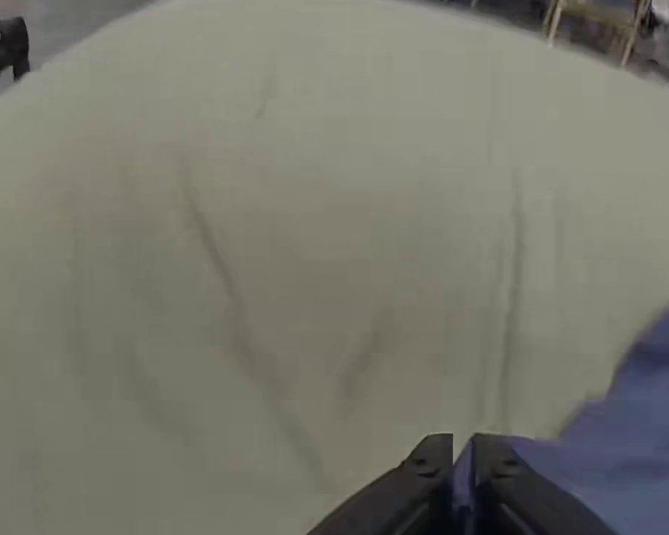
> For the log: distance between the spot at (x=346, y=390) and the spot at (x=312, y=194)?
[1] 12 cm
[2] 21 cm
2
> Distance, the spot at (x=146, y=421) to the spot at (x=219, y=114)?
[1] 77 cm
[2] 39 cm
2
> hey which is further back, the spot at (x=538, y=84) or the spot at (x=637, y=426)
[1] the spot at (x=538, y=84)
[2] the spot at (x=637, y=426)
1
